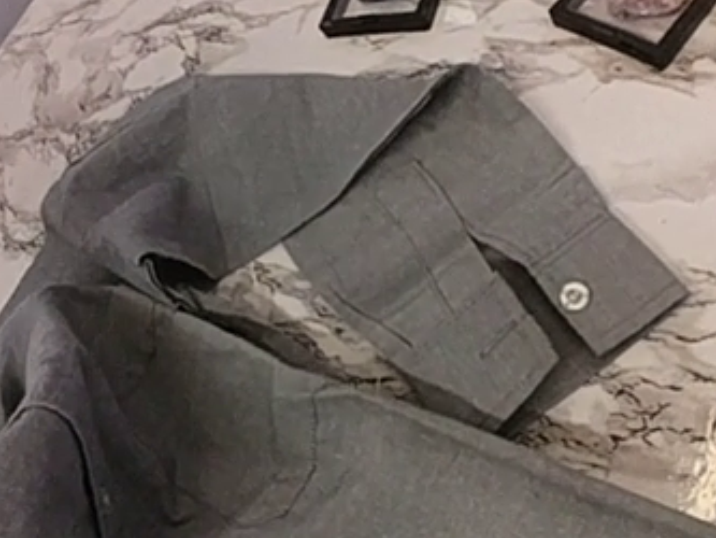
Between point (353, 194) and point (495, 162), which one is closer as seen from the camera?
point (495, 162)

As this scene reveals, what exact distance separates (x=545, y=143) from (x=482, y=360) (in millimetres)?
109

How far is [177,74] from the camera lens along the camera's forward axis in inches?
19.08

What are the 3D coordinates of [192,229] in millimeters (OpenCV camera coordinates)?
(-86, -21, 379)

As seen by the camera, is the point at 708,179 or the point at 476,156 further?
the point at 476,156

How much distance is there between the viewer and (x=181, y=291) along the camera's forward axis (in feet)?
1.150

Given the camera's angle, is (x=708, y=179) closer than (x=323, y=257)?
Yes

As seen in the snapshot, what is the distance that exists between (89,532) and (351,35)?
0.306 meters

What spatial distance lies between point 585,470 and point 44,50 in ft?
1.843

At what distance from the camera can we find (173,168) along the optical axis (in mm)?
385

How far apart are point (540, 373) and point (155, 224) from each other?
7.79 inches

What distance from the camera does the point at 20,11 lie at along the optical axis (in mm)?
735

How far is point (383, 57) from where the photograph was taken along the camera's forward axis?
1.336 ft

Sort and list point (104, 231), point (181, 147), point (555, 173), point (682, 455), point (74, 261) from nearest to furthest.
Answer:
point (682, 455) → point (555, 173) → point (104, 231) → point (181, 147) → point (74, 261)

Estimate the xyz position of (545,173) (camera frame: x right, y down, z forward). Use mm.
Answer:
(83, -43, 322)

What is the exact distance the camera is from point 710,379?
10.15 inches

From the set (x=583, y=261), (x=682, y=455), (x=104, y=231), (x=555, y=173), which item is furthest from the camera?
(x=104, y=231)

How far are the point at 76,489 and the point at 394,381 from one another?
13.9cm

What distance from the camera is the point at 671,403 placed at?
10.26 inches

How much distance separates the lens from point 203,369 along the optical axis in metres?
0.329

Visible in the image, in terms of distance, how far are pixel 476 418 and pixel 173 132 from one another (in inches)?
8.76

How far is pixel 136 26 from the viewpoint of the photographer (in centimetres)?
54.0

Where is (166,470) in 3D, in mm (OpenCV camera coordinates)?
(-89, 93, 328)
